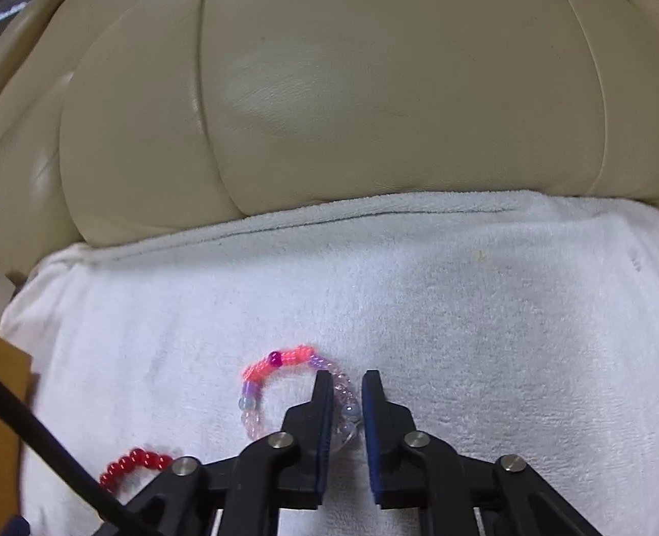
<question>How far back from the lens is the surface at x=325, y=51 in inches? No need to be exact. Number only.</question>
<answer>6</answer>
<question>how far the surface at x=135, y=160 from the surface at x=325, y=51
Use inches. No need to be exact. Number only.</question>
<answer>6</answer>
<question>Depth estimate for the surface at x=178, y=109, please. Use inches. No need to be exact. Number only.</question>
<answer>7</answer>
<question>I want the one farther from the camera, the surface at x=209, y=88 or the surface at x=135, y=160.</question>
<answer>surface at x=135, y=160</answer>
